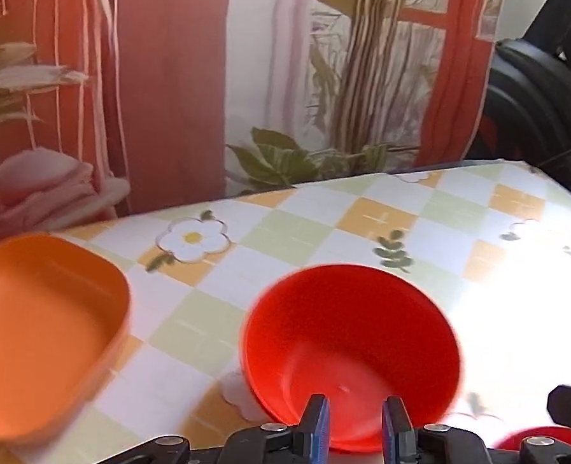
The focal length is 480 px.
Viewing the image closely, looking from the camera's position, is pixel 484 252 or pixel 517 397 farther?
pixel 484 252

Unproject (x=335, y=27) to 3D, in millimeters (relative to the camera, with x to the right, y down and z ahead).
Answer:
(50, -231, 499)

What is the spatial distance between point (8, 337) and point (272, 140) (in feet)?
1.216

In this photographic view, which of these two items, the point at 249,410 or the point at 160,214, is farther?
the point at 160,214

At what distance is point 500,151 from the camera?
76.9 cm

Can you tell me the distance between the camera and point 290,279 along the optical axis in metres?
0.274

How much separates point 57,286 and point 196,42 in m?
0.262

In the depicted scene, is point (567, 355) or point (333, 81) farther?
point (333, 81)

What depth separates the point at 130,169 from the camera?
0.496 m

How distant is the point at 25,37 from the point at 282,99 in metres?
0.294

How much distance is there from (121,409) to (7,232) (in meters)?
0.271

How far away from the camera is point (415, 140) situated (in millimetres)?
661

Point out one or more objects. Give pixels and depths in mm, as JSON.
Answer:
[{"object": "red bowl", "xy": [349, 354], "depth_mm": 290}]

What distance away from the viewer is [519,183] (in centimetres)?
48.2

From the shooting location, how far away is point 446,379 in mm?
238

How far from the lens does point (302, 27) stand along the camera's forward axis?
483 mm

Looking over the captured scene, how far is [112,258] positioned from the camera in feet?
1.182

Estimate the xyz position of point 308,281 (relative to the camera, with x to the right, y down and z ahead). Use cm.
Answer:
(1.3, 2.9, 28.0)
